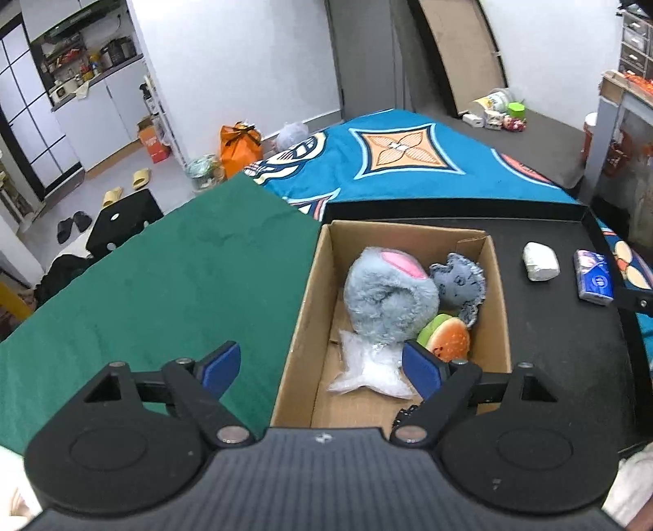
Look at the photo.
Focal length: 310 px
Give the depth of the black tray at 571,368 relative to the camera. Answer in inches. 9.2 in
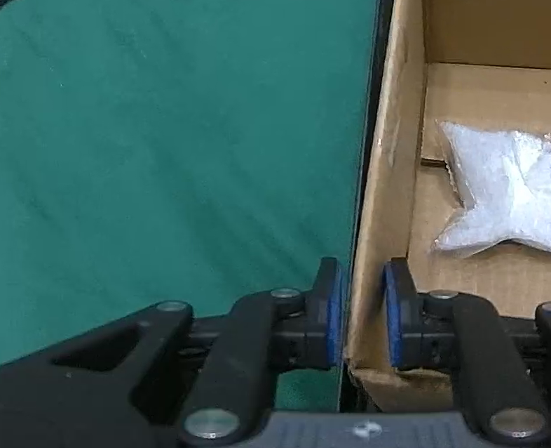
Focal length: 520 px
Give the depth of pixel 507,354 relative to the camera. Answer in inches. 3.0 in
